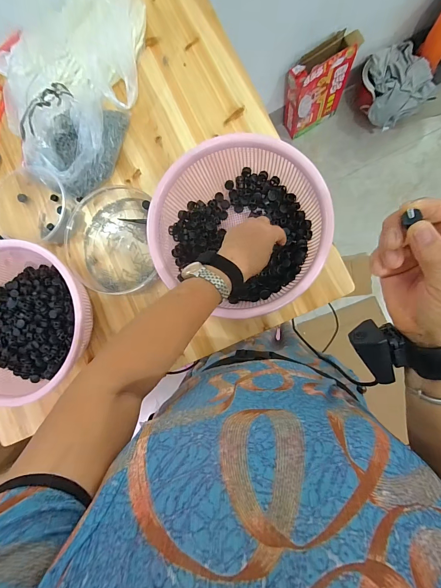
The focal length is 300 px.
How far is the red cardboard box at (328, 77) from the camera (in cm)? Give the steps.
Endpoints: (335, 33), (294, 138)
True size ≈ 43.1 cm
Apparent size = √((335 − 294)² + (138 − 33)²) = 113 px
Distance = focal length × true size ÷ apparent size = 300 × 43.1 ÷ 113 = 114.4 cm
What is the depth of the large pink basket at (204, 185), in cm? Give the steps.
Endpoints: (146, 226), (334, 226)
True size ≈ 31.6 cm
Apparent size = 334 − 146 = 188 px
Distance = focal length × true size ÷ apparent size = 300 × 31.6 ÷ 188 = 50.4 cm
